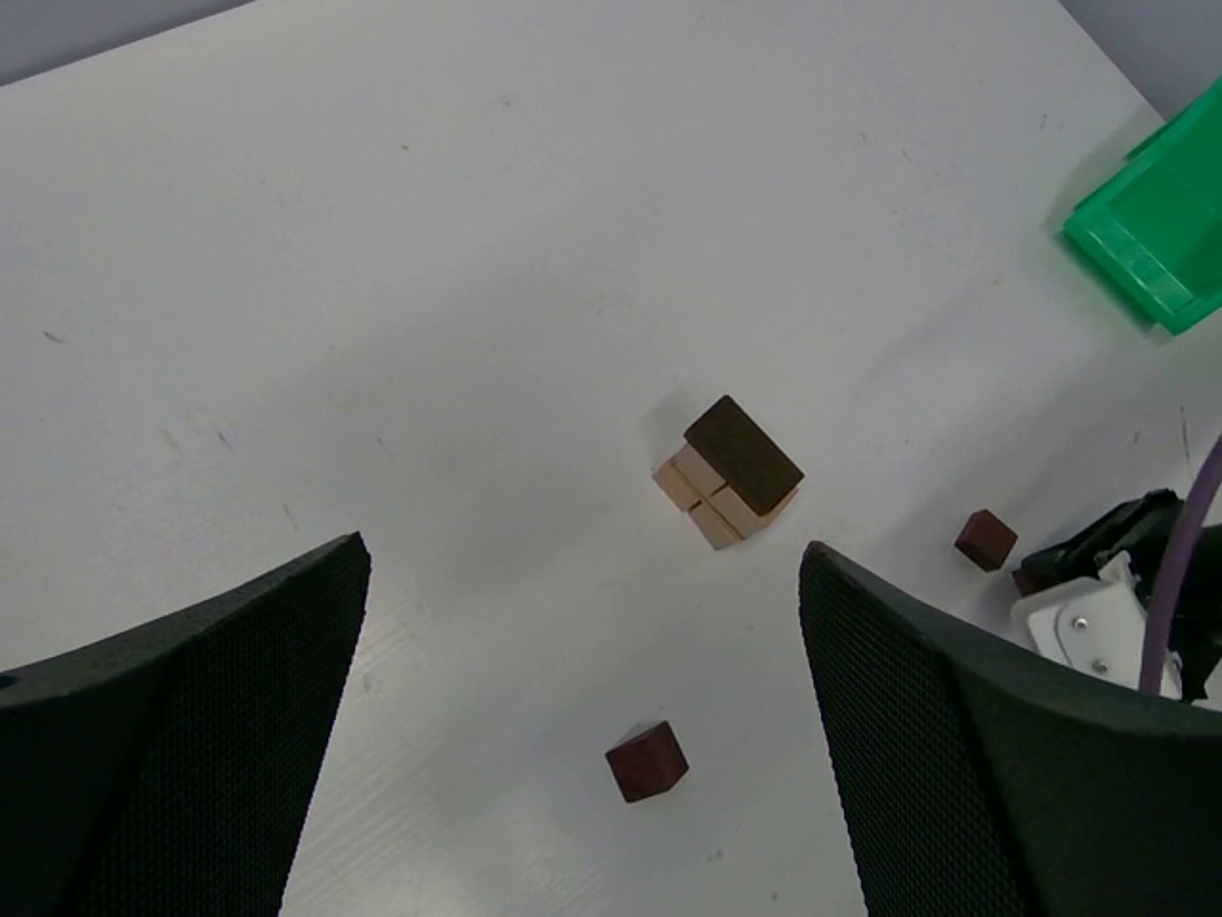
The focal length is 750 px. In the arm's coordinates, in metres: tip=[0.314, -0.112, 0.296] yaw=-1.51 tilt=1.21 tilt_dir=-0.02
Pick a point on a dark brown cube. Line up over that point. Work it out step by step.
Dark brown cube: pixel (646, 763)
Going straight down, the gripper lands at: (500, 654)
Gap right in the picture ≈ 0.083 m
Gap up in the picture ≈ -0.057 m
Picture right, in the arm's axes = (cos(yaw), sin(yaw)) = (cos(-1.51), sin(-1.51)) = (0.061, -0.998)
Picture up, in the arm's axes = (-sin(yaw), cos(yaw)) = (0.998, 0.061)
Move = gap right × picture right + gap up × picture up = 0.083 × (0.061, -0.998) + (-0.057) × (0.998, 0.061) = (-0.052, -0.086) m
New position = tip + move = (0.314, -0.112) + (-0.052, -0.086) = (0.262, -0.198) m
Distance to move = √((-0.052)² + (-0.086)²) = 0.100 m
Lined up before moving (within 0.02 m)? 0.100 ≥ 0.02, so no
